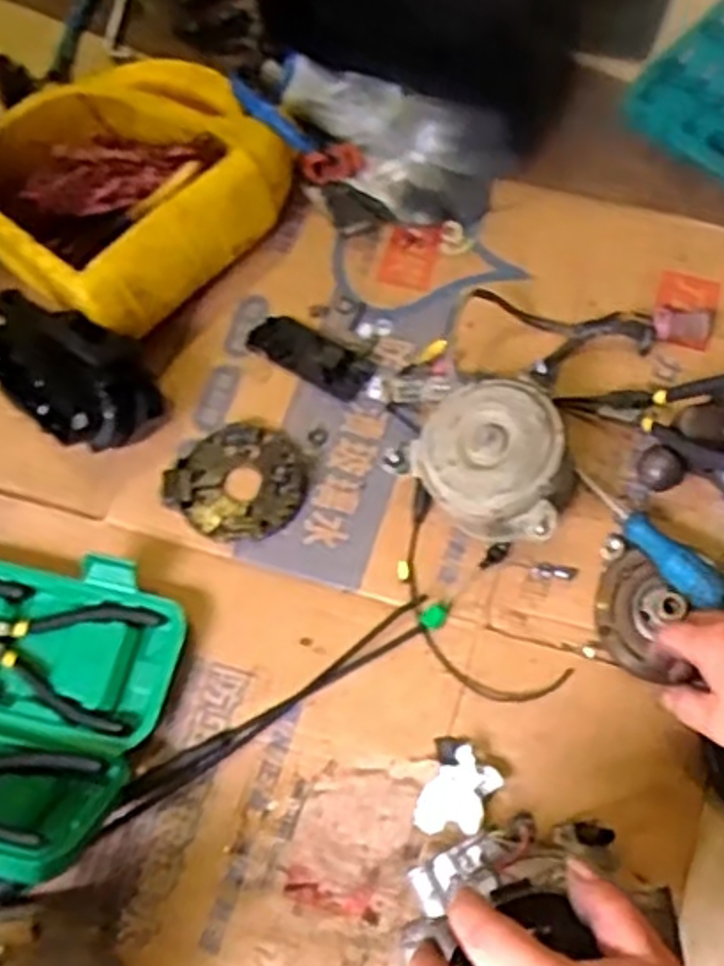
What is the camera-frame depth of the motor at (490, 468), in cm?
68.4
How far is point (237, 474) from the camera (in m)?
0.709
